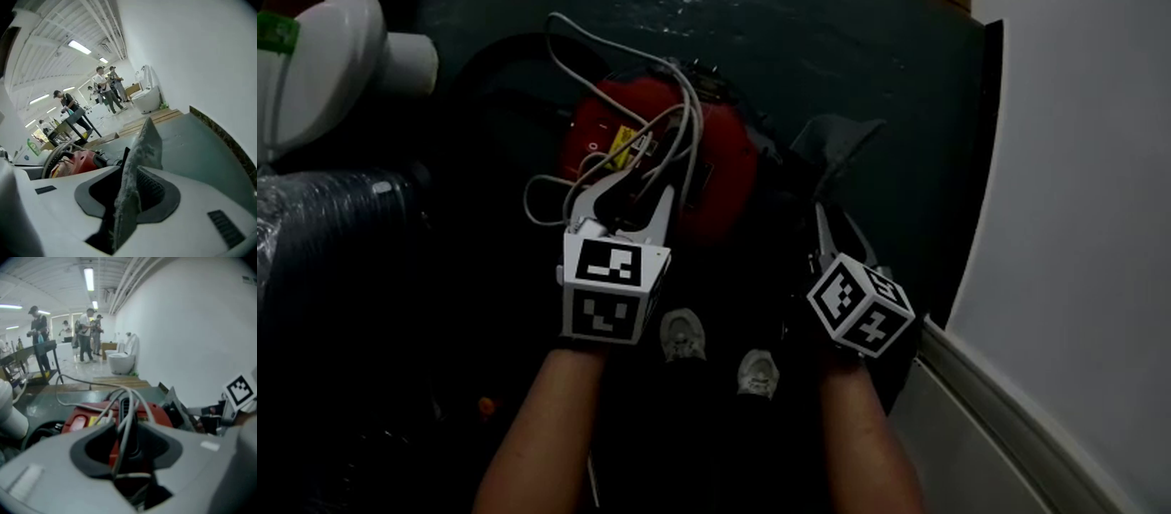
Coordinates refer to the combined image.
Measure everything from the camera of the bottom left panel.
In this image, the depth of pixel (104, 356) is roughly 263.3 centimeters.
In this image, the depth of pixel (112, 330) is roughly 440.2 centimeters.
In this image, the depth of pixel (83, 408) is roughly 16.2 centimeters.
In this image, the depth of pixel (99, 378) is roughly 131.8 centimeters.
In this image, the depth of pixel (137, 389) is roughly 102.1 centimeters.
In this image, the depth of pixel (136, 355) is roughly 177.5 centimeters.
